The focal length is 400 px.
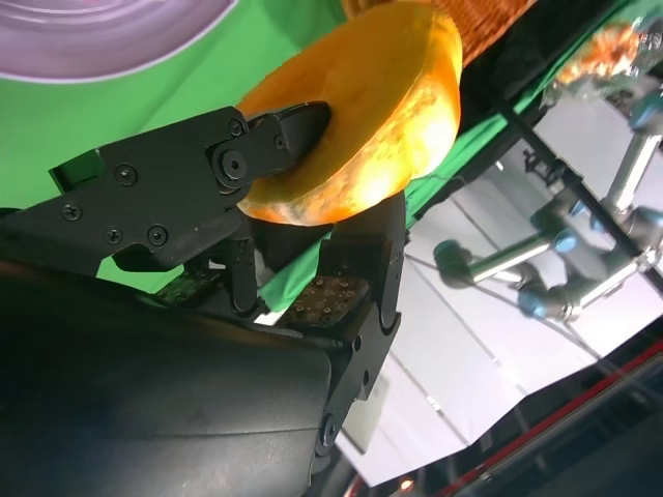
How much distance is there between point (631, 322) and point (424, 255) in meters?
0.95

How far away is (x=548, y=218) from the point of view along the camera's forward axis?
1414mm

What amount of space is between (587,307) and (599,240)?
0.27m

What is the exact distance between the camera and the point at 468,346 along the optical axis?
2049 millimetres

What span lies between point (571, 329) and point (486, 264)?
29.93 inches

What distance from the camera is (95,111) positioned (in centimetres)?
24.2

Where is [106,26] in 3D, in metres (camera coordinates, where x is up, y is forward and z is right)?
(0.113, 0.203, -0.117)

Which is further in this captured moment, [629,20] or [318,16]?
[629,20]

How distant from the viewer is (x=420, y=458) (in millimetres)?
2093

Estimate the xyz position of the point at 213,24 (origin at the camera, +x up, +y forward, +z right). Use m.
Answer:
(0.131, 0.234, -0.072)

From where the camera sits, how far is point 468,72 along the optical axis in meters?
0.83

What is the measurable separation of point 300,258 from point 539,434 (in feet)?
11.38

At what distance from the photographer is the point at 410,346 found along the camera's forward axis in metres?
2.09

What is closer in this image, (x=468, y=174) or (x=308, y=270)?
(x=308, y=270)

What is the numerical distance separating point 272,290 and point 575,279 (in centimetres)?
132.2

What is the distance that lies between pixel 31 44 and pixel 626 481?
3.96m

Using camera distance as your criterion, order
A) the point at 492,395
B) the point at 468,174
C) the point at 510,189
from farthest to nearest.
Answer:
the point at 492,395
the point at 510,189
the point at 468,174

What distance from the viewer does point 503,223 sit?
6.242ft

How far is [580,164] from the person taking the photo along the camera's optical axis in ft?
5.87

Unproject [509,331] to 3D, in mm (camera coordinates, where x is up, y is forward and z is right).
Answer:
(-418, 1983, 853)

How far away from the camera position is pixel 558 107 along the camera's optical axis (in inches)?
70.52

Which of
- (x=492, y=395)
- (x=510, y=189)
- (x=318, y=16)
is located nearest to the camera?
(x=318, y=16)

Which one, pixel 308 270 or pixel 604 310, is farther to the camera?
pixel 604 310
